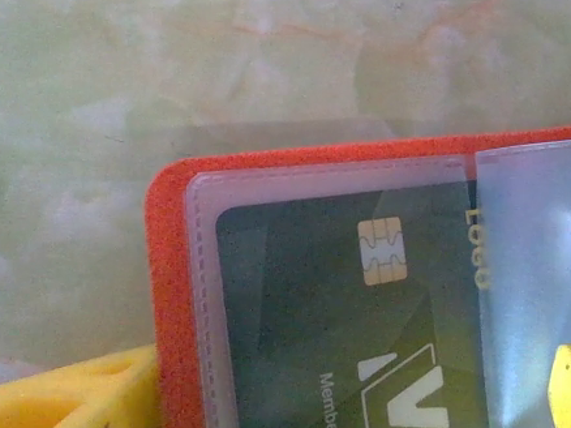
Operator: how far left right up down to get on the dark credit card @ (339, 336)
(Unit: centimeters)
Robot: That's 0.5 cm to the left and 0.7 cm up.
